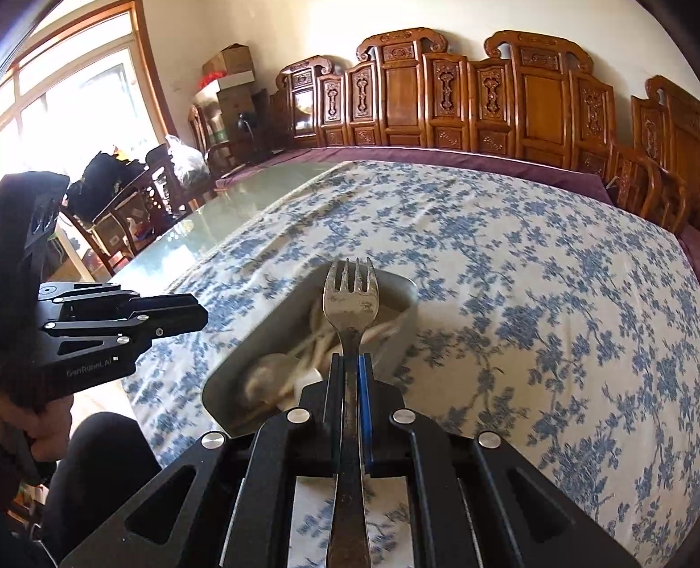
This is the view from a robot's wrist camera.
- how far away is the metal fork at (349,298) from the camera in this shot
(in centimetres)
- 13.1 cm or so.
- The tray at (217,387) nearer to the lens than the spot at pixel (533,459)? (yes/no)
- No.
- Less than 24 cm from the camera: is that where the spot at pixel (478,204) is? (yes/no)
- No.
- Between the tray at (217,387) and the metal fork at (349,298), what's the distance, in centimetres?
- It's about 17.4 cm.
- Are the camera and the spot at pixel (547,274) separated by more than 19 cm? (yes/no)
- Yes.
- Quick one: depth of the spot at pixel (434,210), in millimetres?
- Depth: 463 mm.
